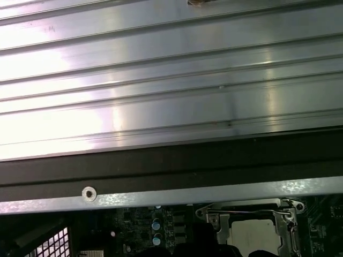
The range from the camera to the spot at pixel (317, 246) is 8 in.
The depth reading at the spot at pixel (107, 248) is 8 in.
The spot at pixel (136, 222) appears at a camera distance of 9 in.
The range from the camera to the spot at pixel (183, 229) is 8 in.
